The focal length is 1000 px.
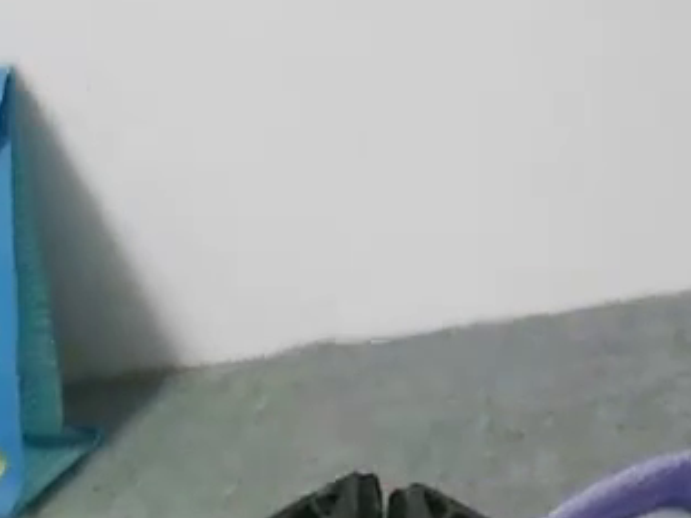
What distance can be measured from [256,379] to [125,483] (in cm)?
10.0

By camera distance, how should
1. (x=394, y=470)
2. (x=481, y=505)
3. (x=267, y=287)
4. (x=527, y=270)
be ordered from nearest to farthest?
(x=481, y=505)
(x=394, y=470)
(x=527, y=270)
(x=267, y=287)

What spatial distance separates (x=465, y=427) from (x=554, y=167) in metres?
0.146

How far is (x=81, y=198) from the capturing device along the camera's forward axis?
643 millimetres

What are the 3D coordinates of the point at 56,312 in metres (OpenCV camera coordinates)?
(-0.192, 0.036, 0.699)

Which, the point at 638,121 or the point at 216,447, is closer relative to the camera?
the point at 638,121

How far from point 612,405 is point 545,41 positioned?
18.2cm

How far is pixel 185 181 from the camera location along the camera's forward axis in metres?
0.610

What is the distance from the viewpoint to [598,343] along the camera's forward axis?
1.696 feet

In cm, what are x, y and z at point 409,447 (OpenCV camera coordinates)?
(3.2, 9.5, 50.0)

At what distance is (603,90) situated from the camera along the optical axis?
49.5 cm

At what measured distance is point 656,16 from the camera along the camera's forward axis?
0.468 metres

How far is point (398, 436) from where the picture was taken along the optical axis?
0.513m

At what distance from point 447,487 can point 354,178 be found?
193mm

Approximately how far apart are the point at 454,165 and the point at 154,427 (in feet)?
0.815

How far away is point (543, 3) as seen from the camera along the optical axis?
1.588 feet

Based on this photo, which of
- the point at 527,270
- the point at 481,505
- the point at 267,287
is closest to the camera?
the point at 481,505

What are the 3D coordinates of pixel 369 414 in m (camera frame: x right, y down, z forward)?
(0.013, 0.085, 0.544)

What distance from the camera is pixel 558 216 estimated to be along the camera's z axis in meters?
0.538

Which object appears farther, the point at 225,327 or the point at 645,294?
the point at 225,327

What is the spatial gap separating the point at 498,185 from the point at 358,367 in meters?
0.141

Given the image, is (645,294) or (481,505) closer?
(481,505)

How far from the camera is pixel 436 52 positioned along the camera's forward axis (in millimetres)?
516
